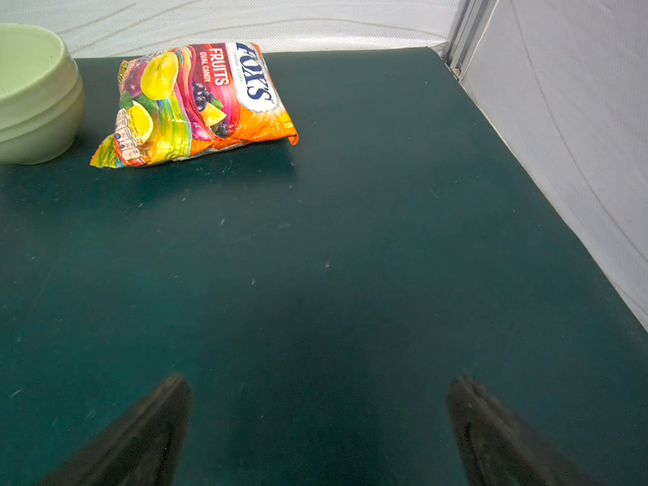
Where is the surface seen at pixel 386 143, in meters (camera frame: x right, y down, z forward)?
(0.062, -0.092, 0.274)

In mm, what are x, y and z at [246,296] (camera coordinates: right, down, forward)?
(-52, 33, 179)

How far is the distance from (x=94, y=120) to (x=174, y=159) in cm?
11.6

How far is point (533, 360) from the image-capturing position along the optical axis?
177 millimetres

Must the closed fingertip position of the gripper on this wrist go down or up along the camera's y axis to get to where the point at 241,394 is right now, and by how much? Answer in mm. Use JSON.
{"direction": "down", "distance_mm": 28}

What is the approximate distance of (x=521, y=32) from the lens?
0.331 meters

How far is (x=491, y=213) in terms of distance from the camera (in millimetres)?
239

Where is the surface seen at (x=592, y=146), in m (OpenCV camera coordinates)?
(0.260, -0.087, 0.274)

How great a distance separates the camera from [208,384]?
0.494 feet

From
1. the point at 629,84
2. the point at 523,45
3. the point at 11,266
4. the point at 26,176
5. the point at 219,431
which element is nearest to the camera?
the point at 219,431

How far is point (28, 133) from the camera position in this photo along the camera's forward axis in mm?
190

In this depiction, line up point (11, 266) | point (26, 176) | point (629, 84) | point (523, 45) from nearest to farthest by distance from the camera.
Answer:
point (11, 266), point (26, 176), point (629, 84), point (523, 45)

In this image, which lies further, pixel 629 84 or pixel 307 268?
pixel 629 84

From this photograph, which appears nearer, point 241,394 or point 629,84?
point 241,394

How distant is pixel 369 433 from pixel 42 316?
0.671 feet

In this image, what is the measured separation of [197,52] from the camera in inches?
9.38

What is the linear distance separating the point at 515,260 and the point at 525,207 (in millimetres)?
60

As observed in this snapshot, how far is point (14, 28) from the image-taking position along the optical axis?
20.8cm

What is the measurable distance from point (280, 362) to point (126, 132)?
19.9cm

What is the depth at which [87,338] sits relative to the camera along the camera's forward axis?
0.157 m

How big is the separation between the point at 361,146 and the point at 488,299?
164mm

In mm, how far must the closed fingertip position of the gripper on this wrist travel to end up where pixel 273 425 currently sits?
69

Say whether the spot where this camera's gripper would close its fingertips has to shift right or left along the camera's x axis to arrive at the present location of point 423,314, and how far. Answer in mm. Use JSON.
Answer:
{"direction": "right", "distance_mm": 65}

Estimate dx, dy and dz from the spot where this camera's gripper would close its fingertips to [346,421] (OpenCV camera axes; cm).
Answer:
(1.1, 4.0, 5.3)

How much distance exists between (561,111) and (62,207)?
47.5 centimetres

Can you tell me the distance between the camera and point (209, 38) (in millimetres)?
342

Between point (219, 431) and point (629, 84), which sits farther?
point (629, 84)
